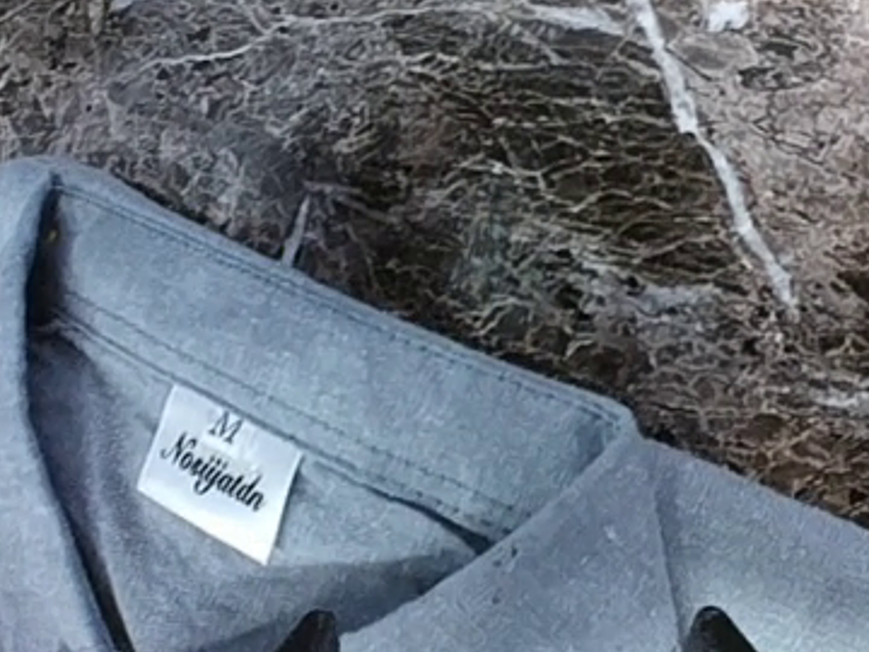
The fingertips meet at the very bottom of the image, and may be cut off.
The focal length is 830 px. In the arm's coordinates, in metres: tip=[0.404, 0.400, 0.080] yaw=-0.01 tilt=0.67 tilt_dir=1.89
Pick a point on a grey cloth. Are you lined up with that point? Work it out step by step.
Grey cloth: pixel (25, 636)
Where the gripper would land if lowered vertically: (555, 596)
Offset right in the image: about -0.109 m
Offset up in the image: about -0.023 m
Image right, in the arm's axes = (cos(yaw), sin(yaw)) = (cos(-0.01), sin(-0.01)) = (1.000, -0.010)
Image up, in the arm's axes = (-sin(yaw), cos(yaw)) = (0.010, 1.000)
Move = offset right * image right + offset up * image up = -0.109 * (1.000, -0.010) + (-0.023) * (0.010, 1.000) = (-0.109, -0.022) m
New position = tip + move = (0.404, 0.400) + (-0.109, -0.022) = (0.295, 0.378) m
Distance to move = sqrt((-0.109)^2 + (-0.022)^2) = 0.111 m
Lined up (within 0.02 m)? 0.111 >= 0.02, so no
